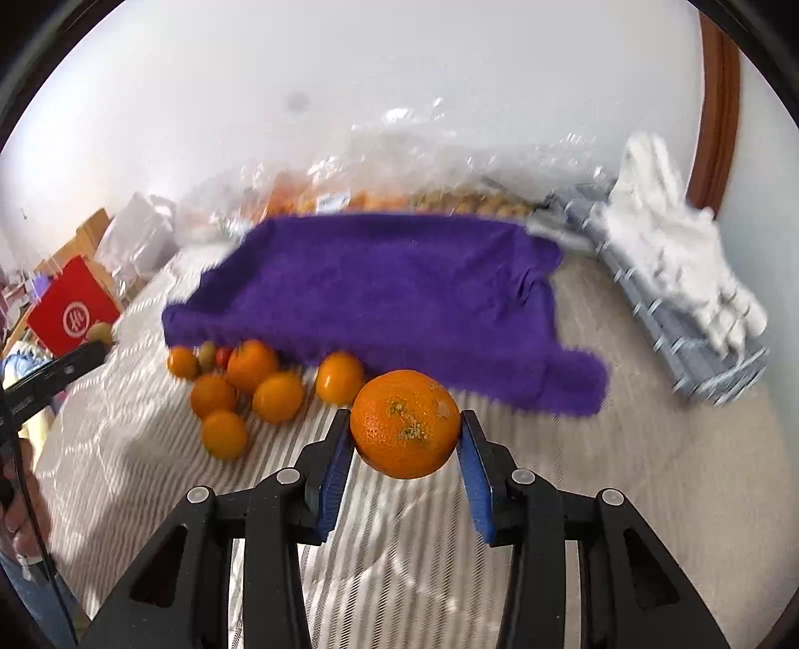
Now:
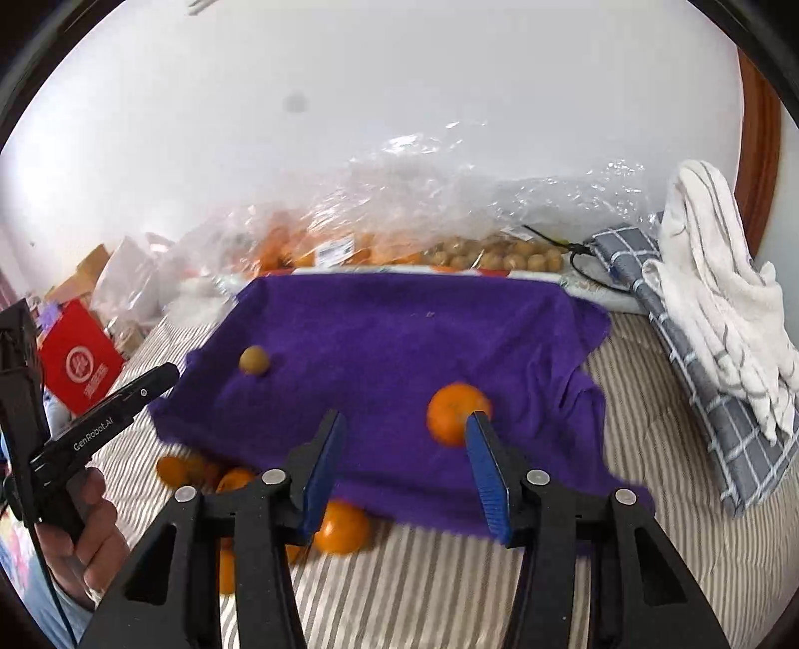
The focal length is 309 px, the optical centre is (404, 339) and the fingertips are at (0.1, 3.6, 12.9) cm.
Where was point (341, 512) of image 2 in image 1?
[339, 363]
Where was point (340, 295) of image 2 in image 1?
[338, 230]
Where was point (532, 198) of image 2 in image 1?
[501, 160]
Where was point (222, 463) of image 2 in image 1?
[233, 346]
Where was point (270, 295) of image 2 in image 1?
[278, 229]
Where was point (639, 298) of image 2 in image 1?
[588, 233]
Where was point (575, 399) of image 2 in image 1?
[530, 287]
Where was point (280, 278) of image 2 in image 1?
[286, 218]
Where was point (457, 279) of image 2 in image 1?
[436, 217]
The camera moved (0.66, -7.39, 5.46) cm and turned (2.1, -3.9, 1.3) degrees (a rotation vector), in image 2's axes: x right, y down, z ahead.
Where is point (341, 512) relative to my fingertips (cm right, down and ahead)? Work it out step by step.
Match in image 1: (339, 363)
Lens distortion: too large to triangulate
Estimated depth: about 15.1 cm
Right of the camera: about -3.5 cm
Down from the camera: about 9.7 cm
Offset = (right, down, depth) - fingertips = (-3.5, 9.7, 15.1) - (0.1, 3.6, 12.9) = (-3.6, 6.1, 2.2) cm
Between the fingers? no
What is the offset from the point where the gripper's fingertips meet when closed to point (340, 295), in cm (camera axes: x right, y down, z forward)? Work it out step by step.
Match in image 1: (338, 230)
Lens distortion: too large to triangulate
Estimated depth: about 31.4 cm
Right of the camera: about -6.7 cm
Down from the camera: about -4.6 cm
Offset = (right, down, depth) - fingertips = (-6.7, -4.6, 31.4) - (0.1, 3.6, 12.9) = (-6.8, -8.2, 18.5) cm
Between the fingers? no
